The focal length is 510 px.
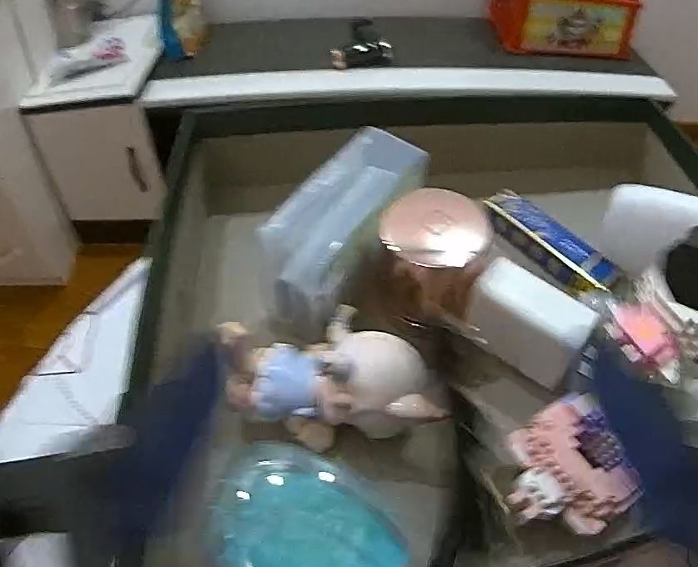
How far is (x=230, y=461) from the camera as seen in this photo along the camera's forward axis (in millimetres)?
196

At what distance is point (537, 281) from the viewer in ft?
0.655

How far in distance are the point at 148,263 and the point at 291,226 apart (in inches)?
2.33

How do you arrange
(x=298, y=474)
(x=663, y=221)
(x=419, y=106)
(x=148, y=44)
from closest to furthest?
(x=298, y=474), (x=663, y=221), (x=419, y=106), (x=148, y=44)

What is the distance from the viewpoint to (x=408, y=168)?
217 mm

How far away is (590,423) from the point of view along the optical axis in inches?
6.90

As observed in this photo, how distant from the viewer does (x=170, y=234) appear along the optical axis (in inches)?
8.52

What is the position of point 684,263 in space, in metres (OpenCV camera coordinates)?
(0.090, -0.002, 0.118)

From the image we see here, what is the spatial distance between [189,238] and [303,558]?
0.153m

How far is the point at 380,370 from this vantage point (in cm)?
17.9

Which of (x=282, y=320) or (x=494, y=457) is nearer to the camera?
(x=494, y=457)

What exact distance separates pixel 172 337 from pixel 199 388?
0.359 feet

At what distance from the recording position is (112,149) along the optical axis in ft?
3.297

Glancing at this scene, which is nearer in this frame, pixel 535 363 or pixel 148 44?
pixel 535 363

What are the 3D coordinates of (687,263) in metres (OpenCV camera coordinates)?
(0.090, -0.002, 0.117)

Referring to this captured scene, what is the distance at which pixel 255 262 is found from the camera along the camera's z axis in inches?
10.28

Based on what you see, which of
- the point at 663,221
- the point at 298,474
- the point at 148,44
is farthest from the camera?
the point at 148,44

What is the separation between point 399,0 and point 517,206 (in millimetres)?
1089

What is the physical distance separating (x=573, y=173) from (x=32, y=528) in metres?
0.311

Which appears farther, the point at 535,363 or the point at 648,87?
the point at 648,87

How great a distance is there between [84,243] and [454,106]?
1.240 meters

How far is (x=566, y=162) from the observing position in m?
0.285

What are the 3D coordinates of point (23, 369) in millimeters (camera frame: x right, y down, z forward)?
(-748, 228, 1008)
